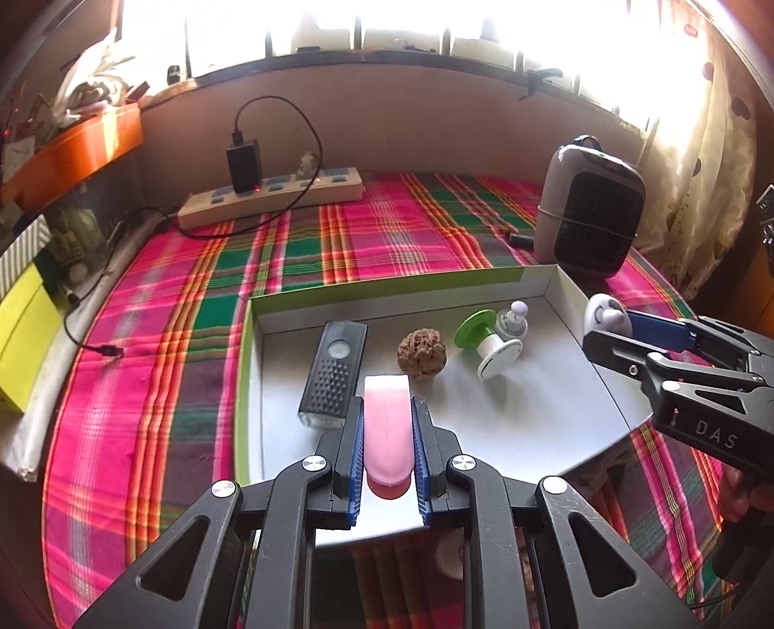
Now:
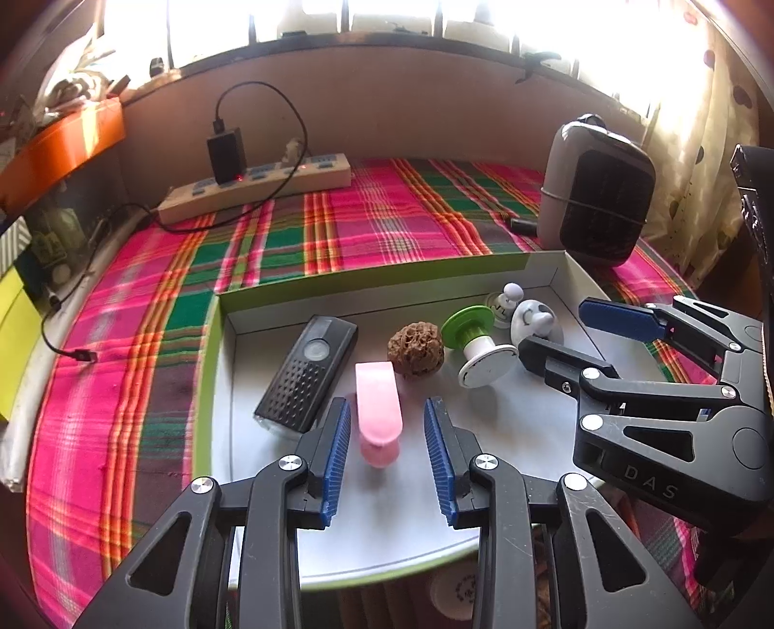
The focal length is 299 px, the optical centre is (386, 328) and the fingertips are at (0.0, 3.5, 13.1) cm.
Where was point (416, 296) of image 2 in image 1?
[424, 305]
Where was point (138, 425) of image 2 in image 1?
[168, 414]
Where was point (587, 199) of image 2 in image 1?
[579, 217]
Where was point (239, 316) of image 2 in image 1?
[268, 318]
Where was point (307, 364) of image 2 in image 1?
[335, 361]
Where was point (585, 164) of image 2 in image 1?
[578, 184]
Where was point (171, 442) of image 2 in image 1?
[203, 429]
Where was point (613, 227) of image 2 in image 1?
[604, 242]
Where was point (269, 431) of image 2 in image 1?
[305, 424]
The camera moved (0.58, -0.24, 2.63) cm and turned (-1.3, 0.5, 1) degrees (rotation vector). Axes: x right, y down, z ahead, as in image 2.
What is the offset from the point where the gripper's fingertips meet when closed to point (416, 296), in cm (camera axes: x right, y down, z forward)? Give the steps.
Match in image 1: (424, 305)
Lens distortion: small
Corrected for the turn = (424, 305) rotated by (1.3, -0.5, -1) degrees = (421, 298)
Disparity in x = 421 - 416 = 5 px, too small to triangulate
Depth by eye ~ 18.5 cm
Right of the camera = (x - centre x) * depth / focal length = (416 - 386) * 18.5 / 299 = 1.9 cm
Down from the camera = (y - centre y) * depth / focal length = (296 - 328) * 18.5 / 299 = -2.0 cm
Offset = (right, down, depth) - fingertips = (1.9, -2.0, 18.5) - (0.0, 3.5, 13.1) = (1.9, -5.5, 5.4) cm
Would closing now pinch that exact spot? no
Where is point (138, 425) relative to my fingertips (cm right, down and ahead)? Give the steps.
Match in image 1: (168, 414)
Lens distortion: too large to triangulate
Depth by eye ~ 12.5 cm
Right of the camera ~ -14.8 cm
Down from the camera ~ 5.8 cm
Offset = (right, down, depth) - fingertips = (-14.8, 5.8, 12.5) - (0.0, 3.5, 13.1) = (-14.8, 2.3, -0.6) cm
Would closing now pinch that exact spot? no
